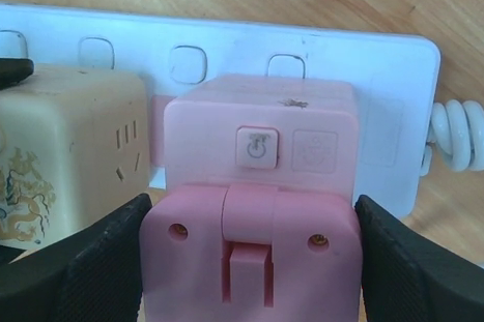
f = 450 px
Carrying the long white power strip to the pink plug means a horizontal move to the right in the frame.
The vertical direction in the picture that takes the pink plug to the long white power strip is up.
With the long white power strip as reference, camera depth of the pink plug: closer.
